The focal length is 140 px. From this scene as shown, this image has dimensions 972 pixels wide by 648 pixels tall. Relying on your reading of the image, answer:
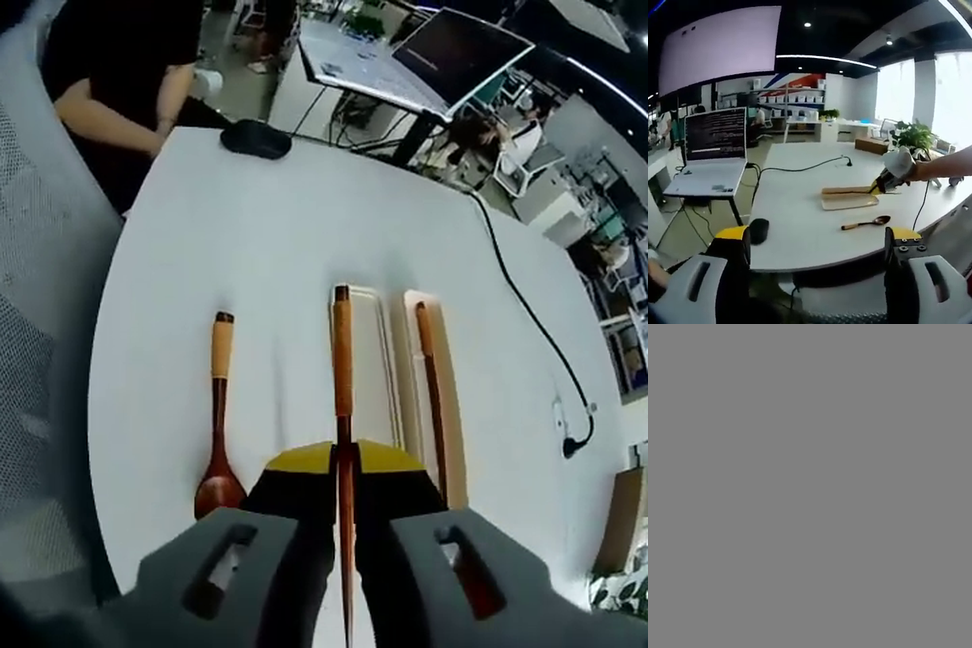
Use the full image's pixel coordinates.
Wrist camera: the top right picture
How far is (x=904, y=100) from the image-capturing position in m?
2.957

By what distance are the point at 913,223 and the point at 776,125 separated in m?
4.966

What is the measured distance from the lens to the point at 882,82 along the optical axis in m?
3.717

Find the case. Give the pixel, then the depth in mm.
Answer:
(846, 197), 574 mm

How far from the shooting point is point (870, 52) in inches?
119.61

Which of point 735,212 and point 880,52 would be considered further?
point 880,52

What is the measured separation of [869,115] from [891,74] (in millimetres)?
1776

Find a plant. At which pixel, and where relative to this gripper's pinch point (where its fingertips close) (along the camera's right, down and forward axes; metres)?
(913,135), offset (0.840, -0.272, 0.820)

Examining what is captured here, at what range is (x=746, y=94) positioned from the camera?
3895 mm

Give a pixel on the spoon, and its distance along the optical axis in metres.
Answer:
(866,222), 0.440 metres

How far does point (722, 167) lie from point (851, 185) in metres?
0.610

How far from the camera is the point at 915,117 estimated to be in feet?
8.542

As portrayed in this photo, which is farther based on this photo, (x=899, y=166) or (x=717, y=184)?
(x=717, y=184)

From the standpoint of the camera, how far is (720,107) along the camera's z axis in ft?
13.911

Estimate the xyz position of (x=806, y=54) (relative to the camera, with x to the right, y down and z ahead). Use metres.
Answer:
(-0.198, -3.171, 3.356)

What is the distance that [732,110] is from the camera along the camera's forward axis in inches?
21.24

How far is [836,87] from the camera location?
4.913m

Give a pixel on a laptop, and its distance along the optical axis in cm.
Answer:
(714, 145), 55.4 cm

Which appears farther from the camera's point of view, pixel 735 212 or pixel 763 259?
pixel 735 212

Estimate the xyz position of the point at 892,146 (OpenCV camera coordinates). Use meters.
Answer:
(0.694, -0.132, 1.072)

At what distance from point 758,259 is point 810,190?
385mm
